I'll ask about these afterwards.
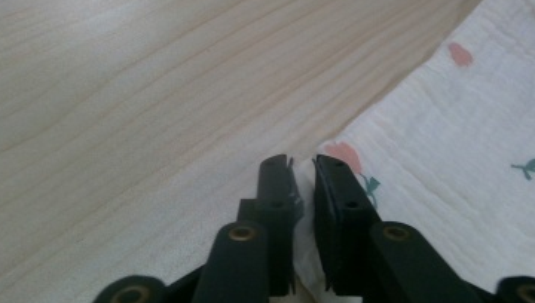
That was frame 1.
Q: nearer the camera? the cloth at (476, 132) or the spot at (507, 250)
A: the spot at (507, 250)
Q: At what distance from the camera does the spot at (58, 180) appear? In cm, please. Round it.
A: 10 cm
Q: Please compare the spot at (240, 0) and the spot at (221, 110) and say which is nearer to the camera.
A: the spot at (221, 110)
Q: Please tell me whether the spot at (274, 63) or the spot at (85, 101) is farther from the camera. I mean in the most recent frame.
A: the spot at (274, 63)
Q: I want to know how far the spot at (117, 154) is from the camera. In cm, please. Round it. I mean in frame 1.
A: 11 cm
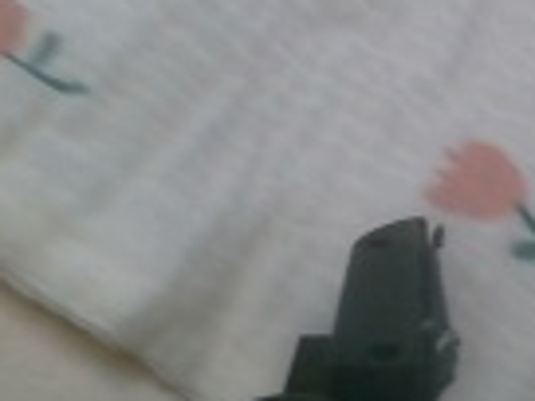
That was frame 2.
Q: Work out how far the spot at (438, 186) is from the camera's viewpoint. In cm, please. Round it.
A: 14 cm
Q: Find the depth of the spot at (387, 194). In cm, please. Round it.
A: 14 cm
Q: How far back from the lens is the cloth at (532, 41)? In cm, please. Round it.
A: 16 cm
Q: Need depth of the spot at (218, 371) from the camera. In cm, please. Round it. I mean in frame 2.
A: 12 cm
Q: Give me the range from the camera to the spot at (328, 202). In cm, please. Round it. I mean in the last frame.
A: 14 cm
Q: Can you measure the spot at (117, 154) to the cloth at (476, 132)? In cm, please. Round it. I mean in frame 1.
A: 14 cm
